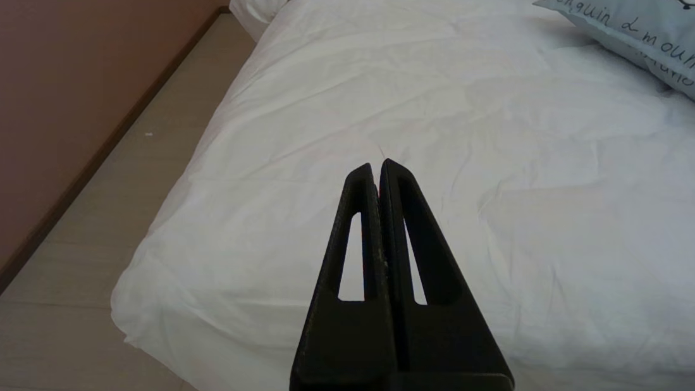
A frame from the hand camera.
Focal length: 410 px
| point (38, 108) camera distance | 115.9 cm |
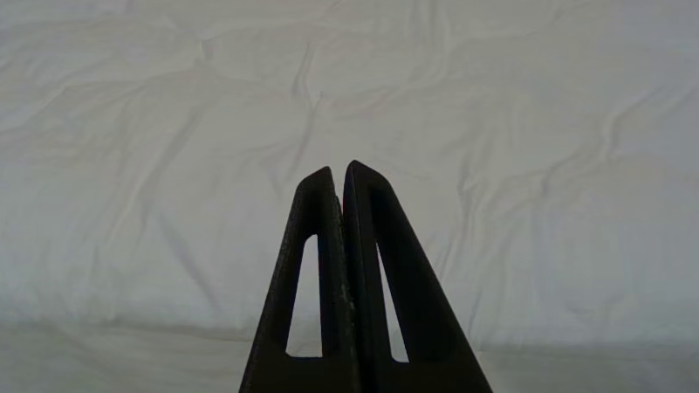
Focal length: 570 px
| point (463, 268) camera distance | 45.9 cm |
